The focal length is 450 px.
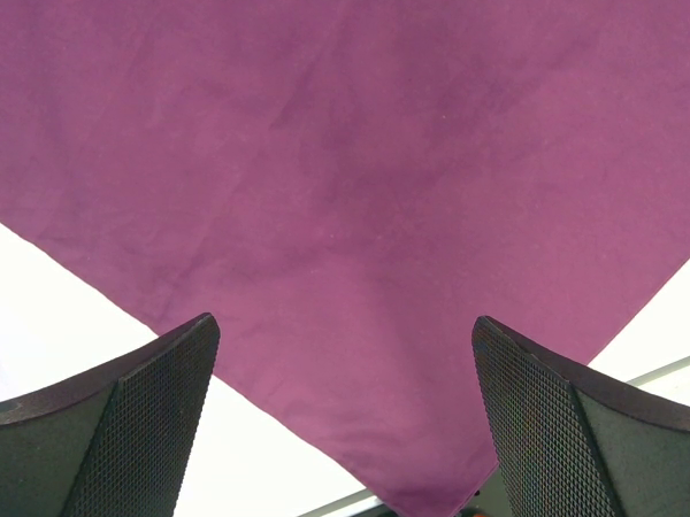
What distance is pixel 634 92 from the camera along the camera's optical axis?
304 millimetres

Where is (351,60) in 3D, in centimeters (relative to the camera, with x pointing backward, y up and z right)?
(-31.5, 13.9, 0.4)

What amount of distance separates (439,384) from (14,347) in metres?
0.363

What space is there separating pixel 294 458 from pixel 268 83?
0.305m

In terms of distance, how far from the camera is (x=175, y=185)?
34.3 centimetres

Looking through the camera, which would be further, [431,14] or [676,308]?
[676,308]

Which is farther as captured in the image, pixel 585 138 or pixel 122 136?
pixel 122 136

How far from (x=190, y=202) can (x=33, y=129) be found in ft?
0.434

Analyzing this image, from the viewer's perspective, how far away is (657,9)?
29.3 centimetres

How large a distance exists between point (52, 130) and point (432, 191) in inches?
11.50

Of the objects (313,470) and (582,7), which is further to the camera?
(313,470)

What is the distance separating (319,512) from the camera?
392 millimetres

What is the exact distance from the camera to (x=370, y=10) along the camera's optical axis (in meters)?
0.308

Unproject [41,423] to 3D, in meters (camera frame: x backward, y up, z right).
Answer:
(-0.065, -0.024, -0.045)

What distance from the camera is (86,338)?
37.6 cm

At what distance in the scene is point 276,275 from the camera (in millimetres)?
349

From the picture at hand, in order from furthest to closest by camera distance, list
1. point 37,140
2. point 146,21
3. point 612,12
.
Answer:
point 37,140 > point 146,21 > point 612,12

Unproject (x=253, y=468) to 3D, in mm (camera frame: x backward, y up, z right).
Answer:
(-388, -183, -80)

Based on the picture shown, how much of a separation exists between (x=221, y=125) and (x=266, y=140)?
0.115 ft

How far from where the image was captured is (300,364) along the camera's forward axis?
14.26 inches

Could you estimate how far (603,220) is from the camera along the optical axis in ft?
1.057

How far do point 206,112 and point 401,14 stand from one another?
15.5 centimetres

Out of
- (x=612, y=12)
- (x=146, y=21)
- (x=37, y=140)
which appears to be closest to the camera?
(x=612, y=12)
